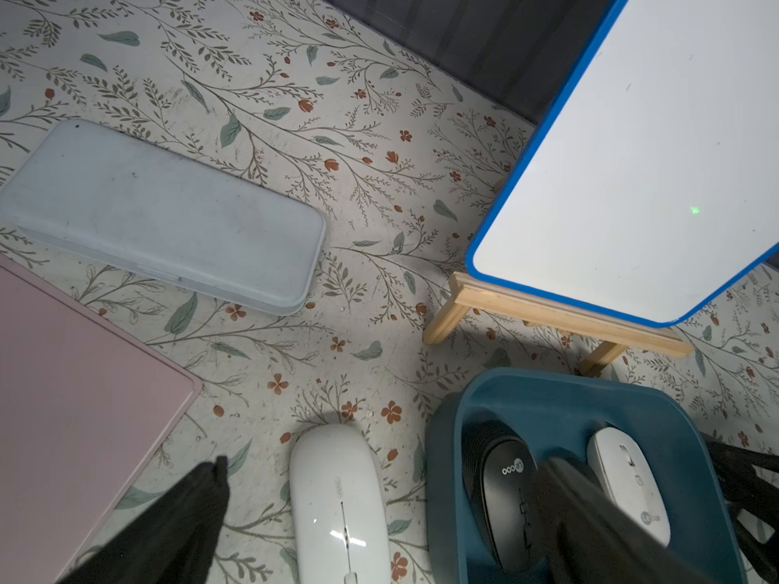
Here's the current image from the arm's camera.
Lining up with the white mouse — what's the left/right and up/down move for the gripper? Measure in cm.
left by 2.3, down by 11.6
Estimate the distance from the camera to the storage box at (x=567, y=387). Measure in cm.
26.8
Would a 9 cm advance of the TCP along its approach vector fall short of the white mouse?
No
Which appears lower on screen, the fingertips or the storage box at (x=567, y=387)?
The fingertips
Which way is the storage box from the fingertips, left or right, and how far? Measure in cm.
right by 15.6
